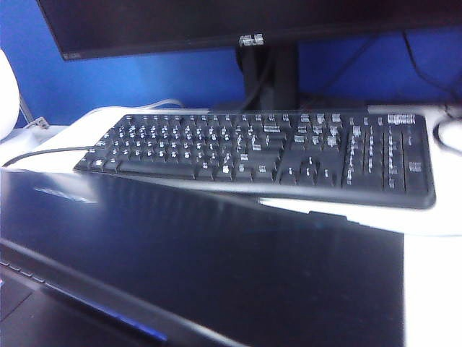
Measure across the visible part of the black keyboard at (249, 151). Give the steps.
True span ≈ 43.8 cm
Edges: (94, 144), (429, 161)
Apparent span = √((429 - 94)² + (161 - 144)²) = 335 px
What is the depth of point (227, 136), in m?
0.435
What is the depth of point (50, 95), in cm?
77.0
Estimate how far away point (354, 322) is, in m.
0.198
